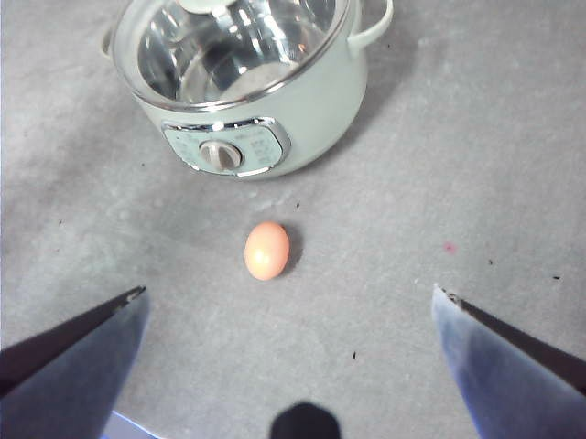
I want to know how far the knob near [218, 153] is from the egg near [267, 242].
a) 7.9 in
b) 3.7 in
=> b
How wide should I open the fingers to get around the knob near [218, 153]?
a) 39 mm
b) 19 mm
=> a
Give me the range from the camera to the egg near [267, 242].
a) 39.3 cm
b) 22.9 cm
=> a
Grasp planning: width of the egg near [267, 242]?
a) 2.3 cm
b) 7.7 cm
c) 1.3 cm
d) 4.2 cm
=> d
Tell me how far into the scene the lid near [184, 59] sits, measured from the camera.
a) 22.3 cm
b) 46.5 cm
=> b
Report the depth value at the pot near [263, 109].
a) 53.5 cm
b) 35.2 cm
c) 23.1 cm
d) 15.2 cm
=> b
